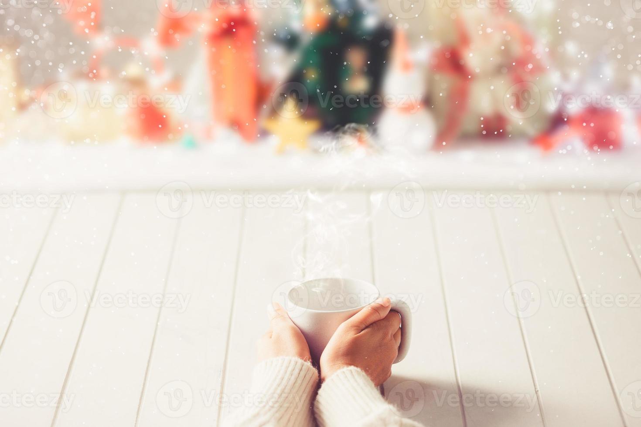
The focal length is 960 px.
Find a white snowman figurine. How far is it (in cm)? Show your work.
Location: (404, 104)
Endpoints: (399, 30), (408, 151)
Span in the image = √((408 − 399)² + (151 − 30)²) = 121 px
Real span ≈ 17.5 cm
Depth = focal length × real span / span in the image = 960 × 17.5 / 121 = 138.8 cm
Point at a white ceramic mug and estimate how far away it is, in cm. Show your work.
Location: (336, 310)
Endpoints: (286, 305), (410, 317)
Span in the image = √((410 − 286)² + (317 − 305)²) = 125 px
Real span ≈ 12.9 cm
Depth = focal length × real span / span in the image = 960 × 12.9 / 125 = 99.1 cm
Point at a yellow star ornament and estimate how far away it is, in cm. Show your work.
Location: (290, 128)
Endpoints: (265, 120), (310, 134)
Span in the image = √((310 − 265)² + (134 − 120)²) = 47 px
Real span ≈ 6.9 cm
Depth = focal length × real span / span in the image = 960 × 6.9 / 47 = 140.9 cm
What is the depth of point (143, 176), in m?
1.338
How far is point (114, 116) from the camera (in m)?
1.424
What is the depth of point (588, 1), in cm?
143.4
